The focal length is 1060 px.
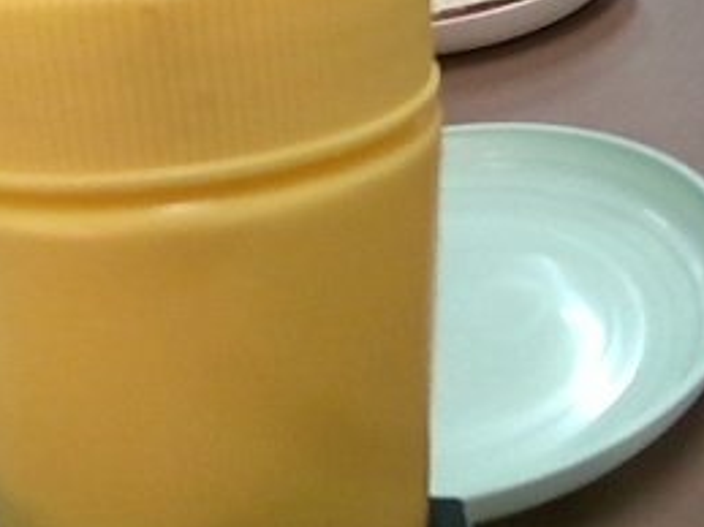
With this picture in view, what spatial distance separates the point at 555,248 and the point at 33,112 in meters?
0.29

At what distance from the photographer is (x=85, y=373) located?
0.300 ft

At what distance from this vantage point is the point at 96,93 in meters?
0.08

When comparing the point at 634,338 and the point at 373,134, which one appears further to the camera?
the point at 634,338

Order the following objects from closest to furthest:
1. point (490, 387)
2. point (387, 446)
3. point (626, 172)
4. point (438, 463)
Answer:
point (387, 446) < point (438, 463) < point (490, 387) < point (626, 172)

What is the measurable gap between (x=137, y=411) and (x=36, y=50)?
0.109 ft

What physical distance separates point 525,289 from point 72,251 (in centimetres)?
27.3

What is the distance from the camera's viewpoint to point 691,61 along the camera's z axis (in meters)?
0.48

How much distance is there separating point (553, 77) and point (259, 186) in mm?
430

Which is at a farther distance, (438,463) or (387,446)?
(438,463)

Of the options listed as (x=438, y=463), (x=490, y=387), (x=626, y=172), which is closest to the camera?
(x=438, y=463)

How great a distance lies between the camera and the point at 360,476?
0.11 meters

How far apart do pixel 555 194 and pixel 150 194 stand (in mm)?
309

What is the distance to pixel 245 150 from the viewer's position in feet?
0.28

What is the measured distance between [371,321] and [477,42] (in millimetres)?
452

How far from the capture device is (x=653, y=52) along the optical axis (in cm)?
49.4

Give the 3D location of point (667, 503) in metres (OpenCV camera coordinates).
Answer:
(0.077, 0.058, 0.268)

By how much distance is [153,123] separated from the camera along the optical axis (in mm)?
81

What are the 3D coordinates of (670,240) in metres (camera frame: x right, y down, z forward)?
(0.101, -0.008, 0.339)

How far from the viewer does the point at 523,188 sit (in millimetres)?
388

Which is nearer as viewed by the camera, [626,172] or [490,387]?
[490,387]

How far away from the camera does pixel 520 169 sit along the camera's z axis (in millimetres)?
393

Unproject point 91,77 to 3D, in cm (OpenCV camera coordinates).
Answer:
(-2.0, -1.4, 7.9)
